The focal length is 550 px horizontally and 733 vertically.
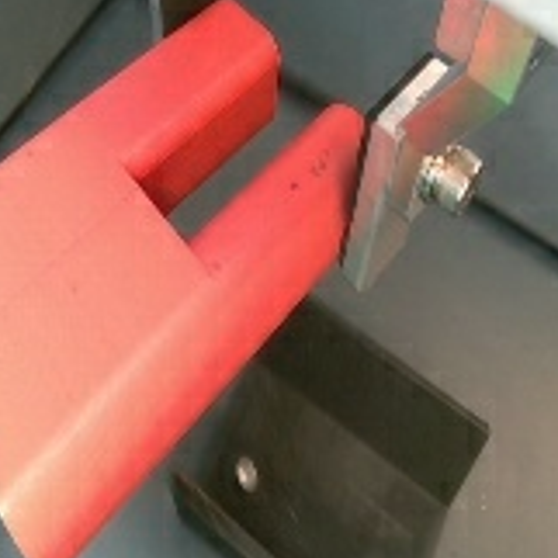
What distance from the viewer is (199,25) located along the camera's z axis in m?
0.160

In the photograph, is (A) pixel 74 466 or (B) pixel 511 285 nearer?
(A) pixel 74 466

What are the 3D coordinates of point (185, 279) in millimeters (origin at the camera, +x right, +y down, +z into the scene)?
(-22, 0, 124)

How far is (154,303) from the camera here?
0.121 m

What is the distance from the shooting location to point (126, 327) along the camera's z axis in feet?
0.386

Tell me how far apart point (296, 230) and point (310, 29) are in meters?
0.262

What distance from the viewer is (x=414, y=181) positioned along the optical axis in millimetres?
126

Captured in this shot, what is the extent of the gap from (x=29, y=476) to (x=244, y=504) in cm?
19.2

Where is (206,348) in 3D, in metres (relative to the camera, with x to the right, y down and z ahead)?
(-0.017, 0.012, 0.125)

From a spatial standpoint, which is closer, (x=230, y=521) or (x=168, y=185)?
(x=168, y=185)

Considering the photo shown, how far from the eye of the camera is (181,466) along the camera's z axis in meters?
0.289

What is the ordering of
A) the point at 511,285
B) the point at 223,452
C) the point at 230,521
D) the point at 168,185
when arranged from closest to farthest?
1. the point at 168,185
2. the point at 230,521
3. the point at 223,452
4. the point at 511,285

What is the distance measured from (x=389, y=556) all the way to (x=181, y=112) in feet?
0.684

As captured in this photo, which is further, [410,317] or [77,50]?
[77,50]

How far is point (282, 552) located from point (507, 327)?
172 mm

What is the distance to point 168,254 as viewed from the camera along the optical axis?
0.415 ft

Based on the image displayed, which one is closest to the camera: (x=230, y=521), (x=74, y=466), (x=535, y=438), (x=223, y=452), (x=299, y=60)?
(x=74, y=466)

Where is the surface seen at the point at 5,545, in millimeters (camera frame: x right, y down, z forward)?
(-139, 102, 265)

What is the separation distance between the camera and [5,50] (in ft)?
1.117

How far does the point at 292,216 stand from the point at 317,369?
6.60 inches

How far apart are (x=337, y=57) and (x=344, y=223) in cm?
24.4

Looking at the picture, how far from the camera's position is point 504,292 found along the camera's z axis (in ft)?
1.145

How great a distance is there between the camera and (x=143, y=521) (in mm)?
278
